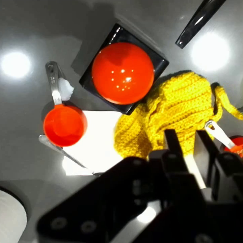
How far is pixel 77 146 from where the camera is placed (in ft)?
1.685

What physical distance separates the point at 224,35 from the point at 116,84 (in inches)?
8.51

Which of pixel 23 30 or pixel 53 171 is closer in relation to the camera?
pixel 23 30

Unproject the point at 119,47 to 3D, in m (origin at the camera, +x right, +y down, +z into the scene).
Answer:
(-0.003, -0.099, 0.333)

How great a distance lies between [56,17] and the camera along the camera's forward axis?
16.58 inches

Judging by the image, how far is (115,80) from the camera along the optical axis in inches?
12.92

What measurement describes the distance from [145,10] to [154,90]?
0.429 ft

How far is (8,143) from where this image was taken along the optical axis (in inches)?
21.03

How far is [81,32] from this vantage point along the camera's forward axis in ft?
1.400

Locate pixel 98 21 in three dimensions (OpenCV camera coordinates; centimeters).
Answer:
(-3.8, -16.6, 41.7)

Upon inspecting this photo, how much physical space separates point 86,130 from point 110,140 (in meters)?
0.050

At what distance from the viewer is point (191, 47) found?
1.368 ft

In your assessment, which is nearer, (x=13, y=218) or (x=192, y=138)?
(x=192, y=138)

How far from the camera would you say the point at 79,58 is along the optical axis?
17.55 inches

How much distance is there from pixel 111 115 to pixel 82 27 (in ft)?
0.534

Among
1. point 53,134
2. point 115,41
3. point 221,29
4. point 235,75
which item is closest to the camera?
point 115,41

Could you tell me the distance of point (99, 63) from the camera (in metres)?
0.334

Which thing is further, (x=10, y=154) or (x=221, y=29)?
(x=10, y=154)

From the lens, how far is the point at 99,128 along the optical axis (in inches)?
19.41

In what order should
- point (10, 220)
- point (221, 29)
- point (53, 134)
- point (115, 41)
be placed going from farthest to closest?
point (10, 220)
point (53, 134)
point (221, 29)
point (115, 41)

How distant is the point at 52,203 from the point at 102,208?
0.546 metres

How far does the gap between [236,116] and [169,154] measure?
36.3 centimetres

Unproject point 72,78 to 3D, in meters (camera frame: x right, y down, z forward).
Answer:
(-0.088, -0.078, 0.462)
